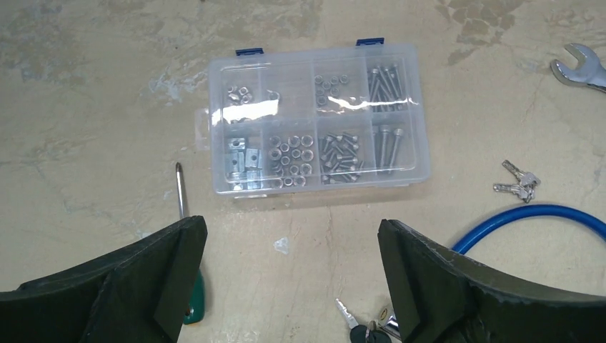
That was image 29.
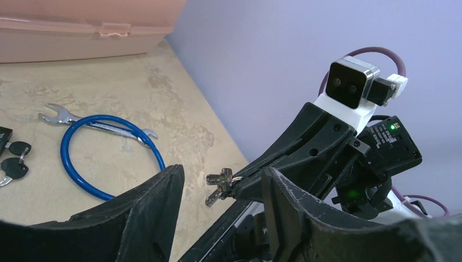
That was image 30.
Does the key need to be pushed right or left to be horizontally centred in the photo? right
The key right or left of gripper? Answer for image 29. right
